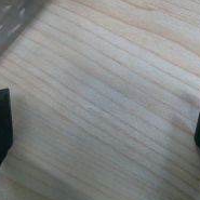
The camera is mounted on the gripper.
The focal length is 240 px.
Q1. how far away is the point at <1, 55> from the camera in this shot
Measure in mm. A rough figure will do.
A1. approx. 117 millimeters

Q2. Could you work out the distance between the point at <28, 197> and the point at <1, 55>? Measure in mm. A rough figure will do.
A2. approx. 70 millimeters

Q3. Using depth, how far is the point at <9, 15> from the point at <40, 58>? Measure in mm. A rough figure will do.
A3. approx. 37 millimeters

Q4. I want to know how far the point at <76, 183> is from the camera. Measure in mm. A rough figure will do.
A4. approx. 93 millimeters

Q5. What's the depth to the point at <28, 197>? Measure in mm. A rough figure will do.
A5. approx. 89 millimeters

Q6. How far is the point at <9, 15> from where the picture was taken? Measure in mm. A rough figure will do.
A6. approx. 129 millimeters

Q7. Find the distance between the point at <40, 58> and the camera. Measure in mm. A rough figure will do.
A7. approx. 118 millimeters

